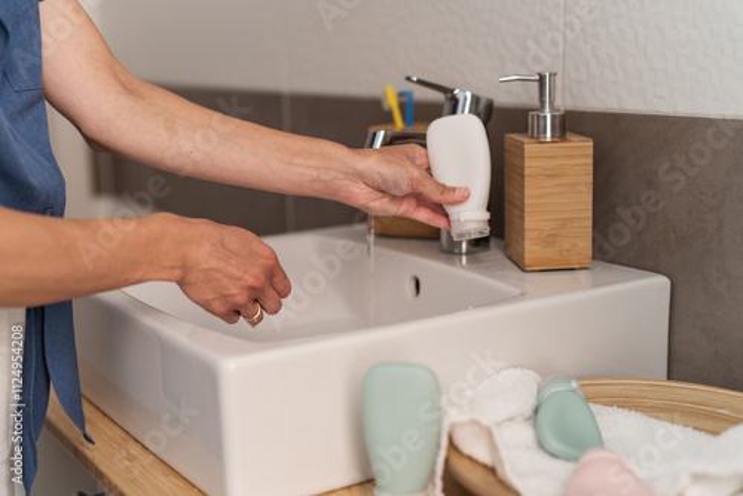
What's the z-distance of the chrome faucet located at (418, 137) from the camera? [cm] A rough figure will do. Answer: Approximately 135cm.
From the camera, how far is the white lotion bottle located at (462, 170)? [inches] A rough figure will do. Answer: Approximately 47in.
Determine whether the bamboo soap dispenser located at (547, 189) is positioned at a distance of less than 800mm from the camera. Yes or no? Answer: no
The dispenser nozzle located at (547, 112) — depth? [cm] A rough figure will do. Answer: Roughly 122cm.
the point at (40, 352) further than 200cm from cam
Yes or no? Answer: no
